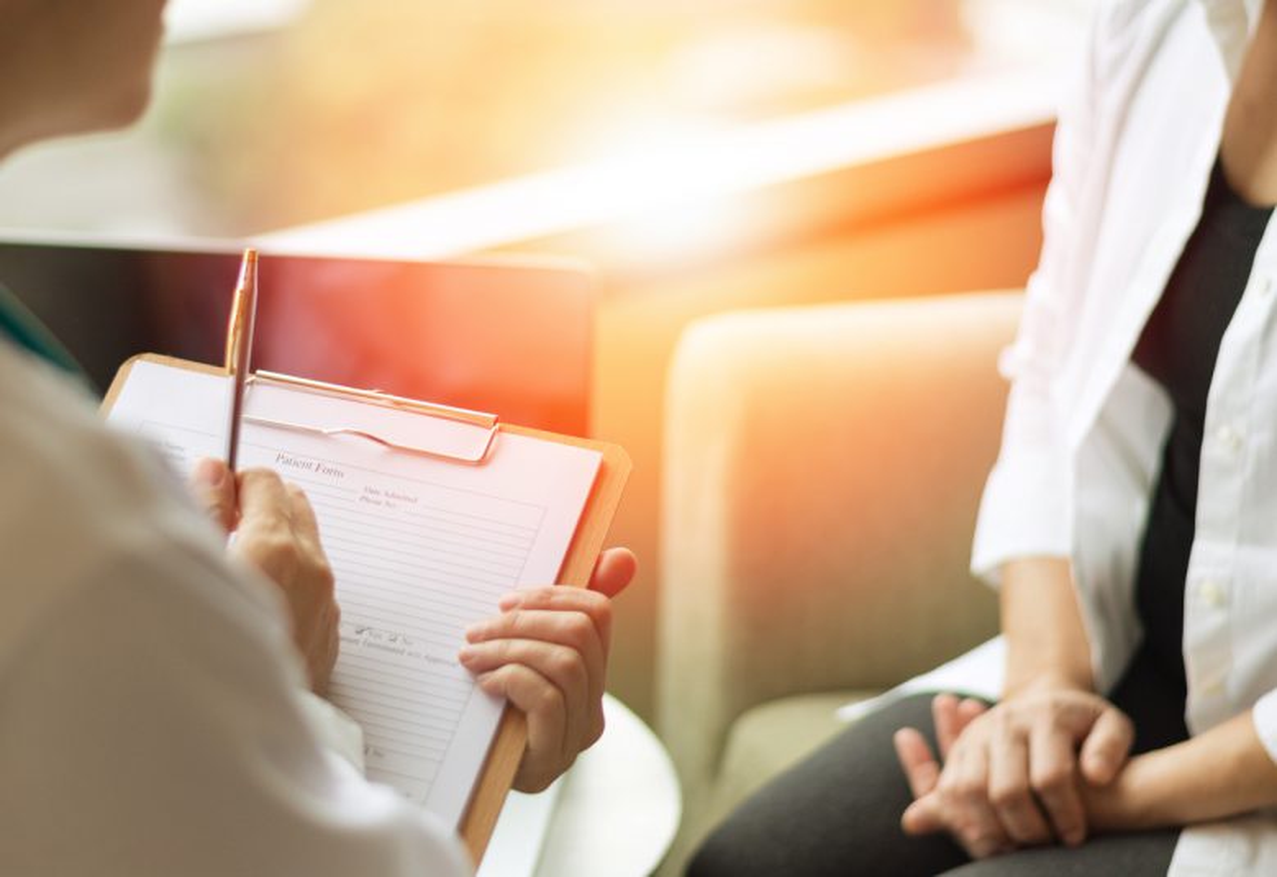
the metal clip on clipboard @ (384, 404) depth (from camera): 89.8 centimetres
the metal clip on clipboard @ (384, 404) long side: 11.4 centimetres
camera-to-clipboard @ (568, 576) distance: 86.5 centimetres
